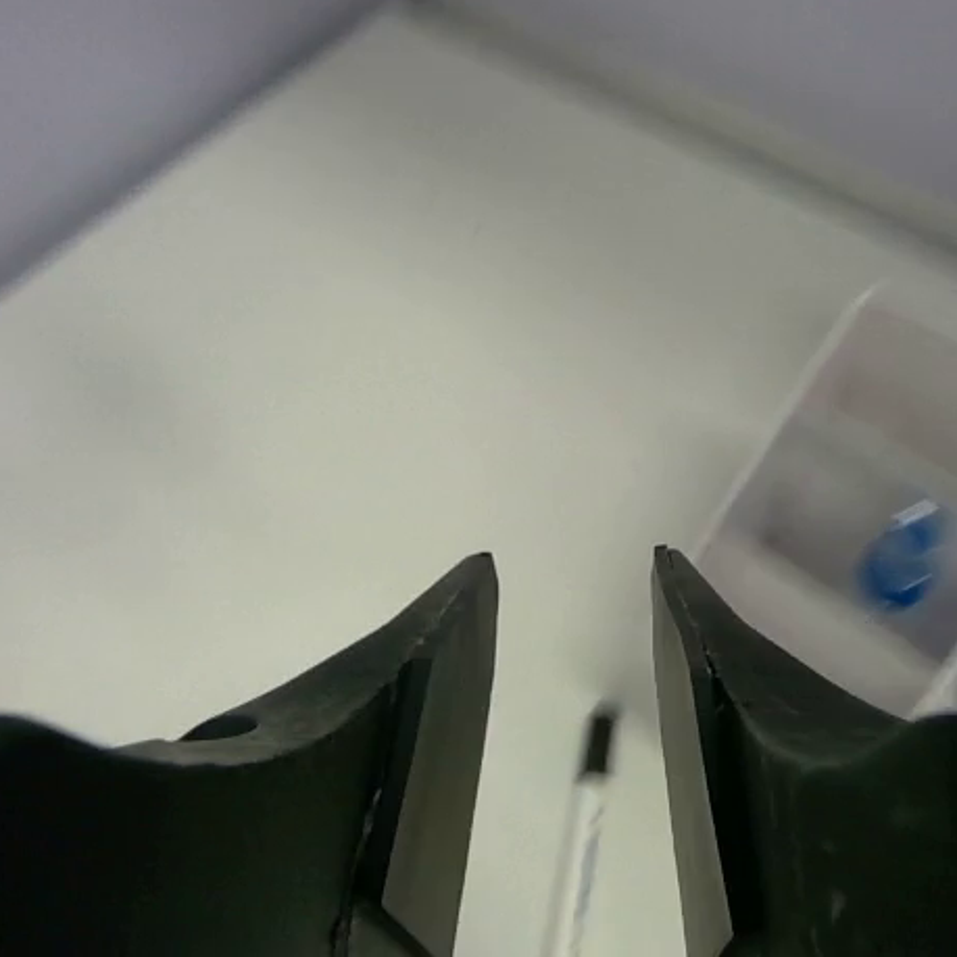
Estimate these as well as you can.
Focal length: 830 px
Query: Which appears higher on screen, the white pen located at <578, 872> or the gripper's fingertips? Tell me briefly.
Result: In the photo, the gripper's fingertips appear higher than the white pen located at <578, 872>.
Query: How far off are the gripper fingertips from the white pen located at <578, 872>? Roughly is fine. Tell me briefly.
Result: Approximately 231 mm.
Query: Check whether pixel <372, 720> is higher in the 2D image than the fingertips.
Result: No.
